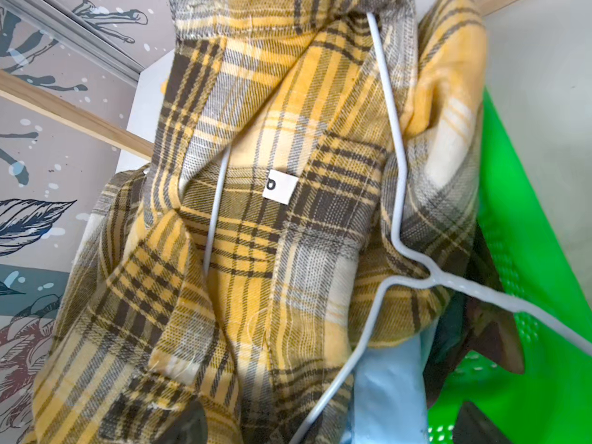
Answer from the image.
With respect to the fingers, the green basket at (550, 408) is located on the right.
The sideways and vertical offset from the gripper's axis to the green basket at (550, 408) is 9.2 cm to the right and 3.2 cm down.
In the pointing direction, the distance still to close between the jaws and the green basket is 2.8 cm.
